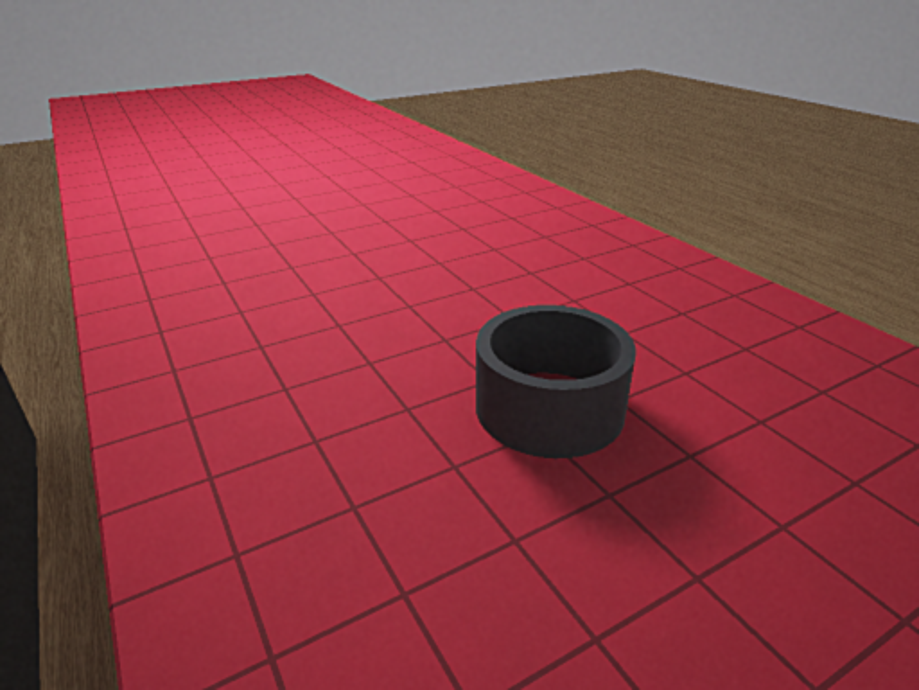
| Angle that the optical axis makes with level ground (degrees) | 32 |
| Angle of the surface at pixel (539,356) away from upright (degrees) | 0 |
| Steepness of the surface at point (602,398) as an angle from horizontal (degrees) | 90 |
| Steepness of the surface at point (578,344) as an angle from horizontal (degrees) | 90 |
